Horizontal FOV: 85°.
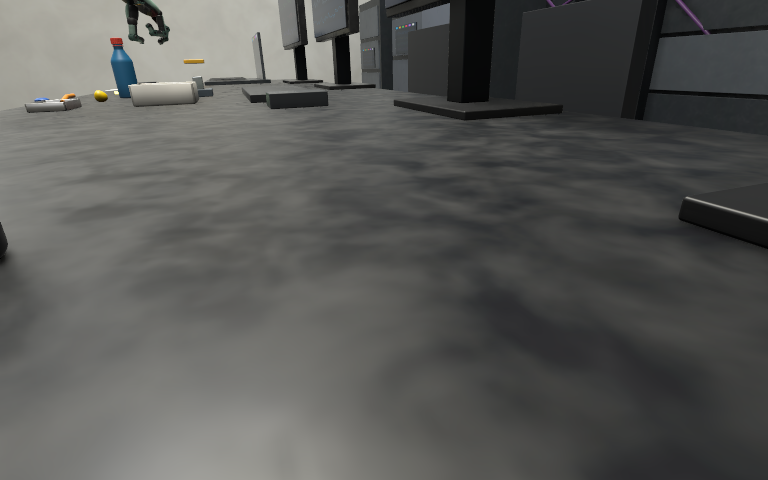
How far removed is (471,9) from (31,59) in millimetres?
4351

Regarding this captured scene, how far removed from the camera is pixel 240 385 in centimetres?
10.1

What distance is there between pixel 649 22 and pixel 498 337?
124.3 cm

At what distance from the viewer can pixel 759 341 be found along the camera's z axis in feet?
0.364

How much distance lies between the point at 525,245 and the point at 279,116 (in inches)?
22.43

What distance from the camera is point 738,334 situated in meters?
0.114

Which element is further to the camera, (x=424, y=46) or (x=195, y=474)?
(x=424, y=46)

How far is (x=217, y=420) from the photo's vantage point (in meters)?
0.091

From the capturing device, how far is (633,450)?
81 mm

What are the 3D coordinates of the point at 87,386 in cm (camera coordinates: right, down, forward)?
(-7.2, 3.6, 10.2)

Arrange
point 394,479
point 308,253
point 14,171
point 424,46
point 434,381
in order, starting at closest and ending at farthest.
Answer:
point 394,479, point 434,381, point 308,253, point 14,171, point 424,46

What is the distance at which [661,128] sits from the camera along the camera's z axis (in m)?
0.446

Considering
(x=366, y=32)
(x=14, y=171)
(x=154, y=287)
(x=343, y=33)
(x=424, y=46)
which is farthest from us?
(x=366, y=32)

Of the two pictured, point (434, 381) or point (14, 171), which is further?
point (14, 171)

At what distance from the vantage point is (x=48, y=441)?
8.7 centimetres

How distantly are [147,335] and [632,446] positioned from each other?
0.124 metres

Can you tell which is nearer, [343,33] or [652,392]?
[652,392]

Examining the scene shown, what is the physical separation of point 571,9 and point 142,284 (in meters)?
1.400

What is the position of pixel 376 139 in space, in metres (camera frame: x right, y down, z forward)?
(-0.008, -0.104, 0.429)

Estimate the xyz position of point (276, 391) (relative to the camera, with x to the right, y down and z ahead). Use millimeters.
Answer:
(-25, 36, 99)

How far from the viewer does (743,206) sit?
174mm

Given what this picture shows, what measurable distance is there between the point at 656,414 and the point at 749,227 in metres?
0.124

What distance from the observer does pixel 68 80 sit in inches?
141.71
